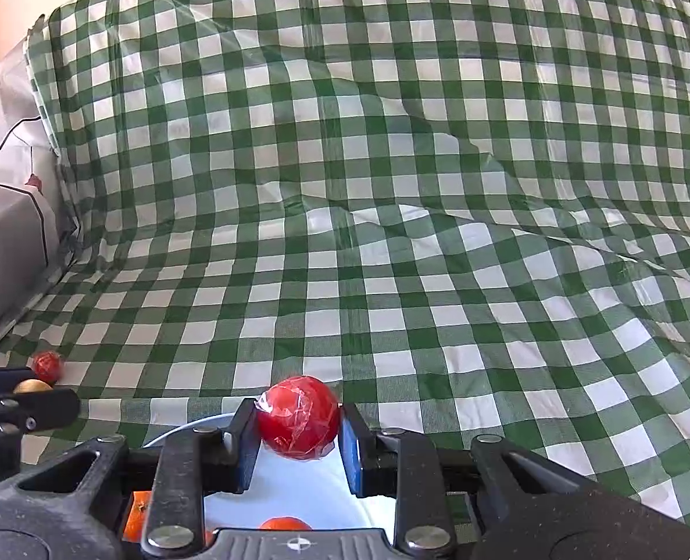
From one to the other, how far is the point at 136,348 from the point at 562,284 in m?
0.454

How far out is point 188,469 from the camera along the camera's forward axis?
0.074 m

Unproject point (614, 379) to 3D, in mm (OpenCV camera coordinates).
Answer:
(244, 83, 331)

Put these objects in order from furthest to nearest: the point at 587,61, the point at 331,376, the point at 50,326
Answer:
the point at 587,61
the point at 50,326
the point at 331,376

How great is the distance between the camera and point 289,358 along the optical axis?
15.00 inches

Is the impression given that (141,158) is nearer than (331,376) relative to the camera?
No

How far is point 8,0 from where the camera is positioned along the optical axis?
0.585 m

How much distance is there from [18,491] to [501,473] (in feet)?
0.297

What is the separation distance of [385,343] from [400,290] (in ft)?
0.272

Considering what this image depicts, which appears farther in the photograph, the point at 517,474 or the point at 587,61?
the point at 587,61

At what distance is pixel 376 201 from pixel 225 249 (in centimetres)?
20.4

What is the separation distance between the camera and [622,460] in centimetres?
26.1

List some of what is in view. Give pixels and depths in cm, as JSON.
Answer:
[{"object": "red round fruit", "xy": [299, 423], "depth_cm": 12.4}]

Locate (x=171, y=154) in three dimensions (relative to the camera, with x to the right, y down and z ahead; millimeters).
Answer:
(-244, -183, 573)

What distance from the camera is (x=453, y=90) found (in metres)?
0.562

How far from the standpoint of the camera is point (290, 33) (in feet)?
1.744

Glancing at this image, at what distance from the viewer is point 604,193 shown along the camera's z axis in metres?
0.569

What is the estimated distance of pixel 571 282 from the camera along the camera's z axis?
439 mm
